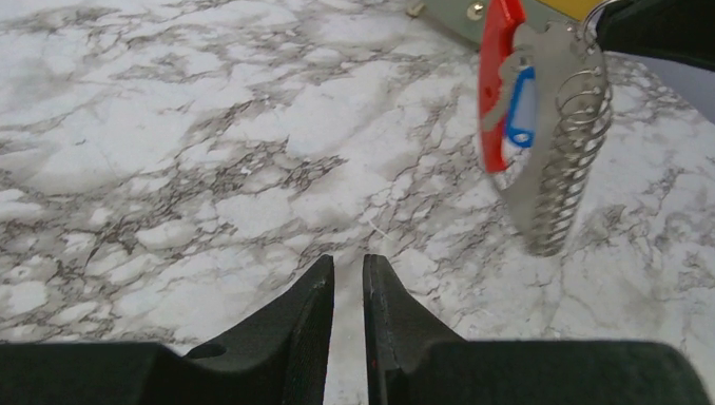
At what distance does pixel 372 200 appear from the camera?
15.71 inches

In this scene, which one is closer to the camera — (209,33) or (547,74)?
(547,74)

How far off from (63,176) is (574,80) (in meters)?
0.345

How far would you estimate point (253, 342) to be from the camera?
0.078 meters

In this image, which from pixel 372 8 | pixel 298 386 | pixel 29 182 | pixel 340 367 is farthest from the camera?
pixel 372 8

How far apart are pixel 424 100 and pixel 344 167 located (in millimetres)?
144

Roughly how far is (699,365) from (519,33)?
1.170 ft

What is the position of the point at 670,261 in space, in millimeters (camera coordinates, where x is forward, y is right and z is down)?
(450, 318, 59)

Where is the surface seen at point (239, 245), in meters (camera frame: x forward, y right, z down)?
(0.344, -0.088, 0.032)

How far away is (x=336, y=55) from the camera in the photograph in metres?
0.506

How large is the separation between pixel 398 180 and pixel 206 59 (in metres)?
0.223

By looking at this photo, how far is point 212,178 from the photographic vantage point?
1.220 ft

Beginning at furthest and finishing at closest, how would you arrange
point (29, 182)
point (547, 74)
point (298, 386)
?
point (29, 182)
point (547, 74)
point (298, 386)

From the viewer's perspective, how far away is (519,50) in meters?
0.209

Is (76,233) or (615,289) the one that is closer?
(76,233)

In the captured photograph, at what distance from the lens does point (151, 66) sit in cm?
42.6

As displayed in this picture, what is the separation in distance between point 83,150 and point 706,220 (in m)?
0.628

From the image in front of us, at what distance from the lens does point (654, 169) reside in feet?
1.754

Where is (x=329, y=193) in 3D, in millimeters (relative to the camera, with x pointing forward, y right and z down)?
(393, -24, -8)

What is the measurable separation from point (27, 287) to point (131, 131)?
0.475 feet

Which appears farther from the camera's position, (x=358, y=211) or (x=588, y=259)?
(x=588, y=259)

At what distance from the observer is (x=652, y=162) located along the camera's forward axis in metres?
0.541

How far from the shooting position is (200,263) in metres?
0.328
